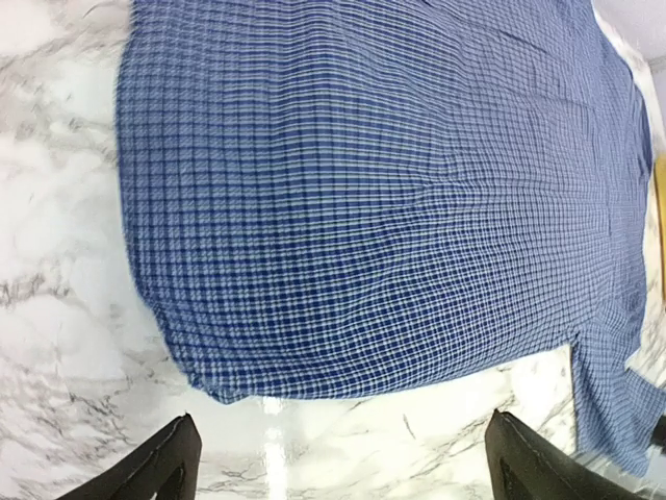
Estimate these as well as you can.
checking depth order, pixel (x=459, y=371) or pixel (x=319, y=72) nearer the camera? pixel (x=319, y=72)
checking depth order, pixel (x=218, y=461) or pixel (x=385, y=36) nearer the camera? pixel (x=218, y=461)
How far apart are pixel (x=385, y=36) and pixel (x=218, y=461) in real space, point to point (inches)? 13.0 inches
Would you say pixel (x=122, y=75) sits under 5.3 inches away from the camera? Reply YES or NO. NO
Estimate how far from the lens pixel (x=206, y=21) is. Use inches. 7.5 inches
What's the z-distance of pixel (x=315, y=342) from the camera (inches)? 8.2 inches
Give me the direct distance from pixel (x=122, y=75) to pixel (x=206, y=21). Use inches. 2.7 inches
